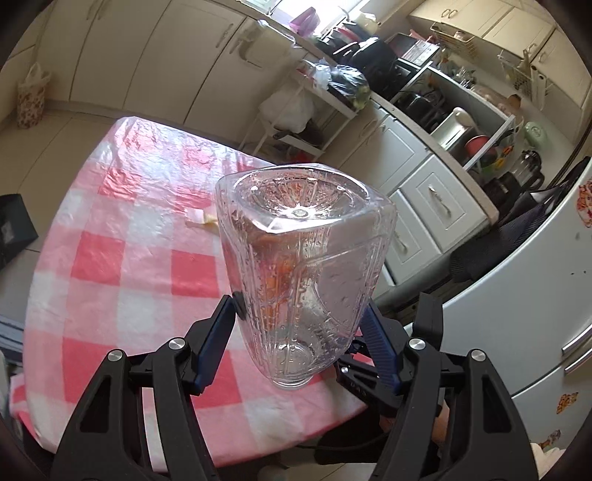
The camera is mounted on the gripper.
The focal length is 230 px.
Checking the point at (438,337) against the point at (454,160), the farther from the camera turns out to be the point at (454,160).
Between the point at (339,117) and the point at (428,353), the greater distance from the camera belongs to the point at (339,117).
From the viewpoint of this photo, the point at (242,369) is 19.4 cm away.
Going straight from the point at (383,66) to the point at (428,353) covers 145.9 cm.
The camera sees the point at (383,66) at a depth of 95.9 cm.
